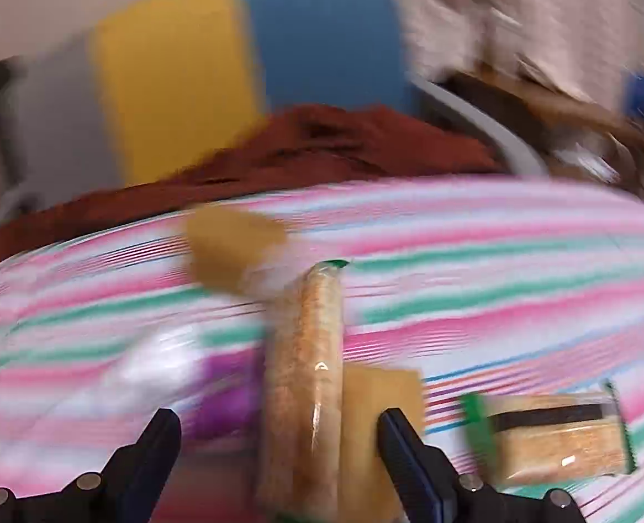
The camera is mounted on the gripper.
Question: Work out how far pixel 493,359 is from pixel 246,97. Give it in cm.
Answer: ~77.0 cm

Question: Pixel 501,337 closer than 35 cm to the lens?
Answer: Yes

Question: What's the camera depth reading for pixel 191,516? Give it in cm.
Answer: ~12.7 cm

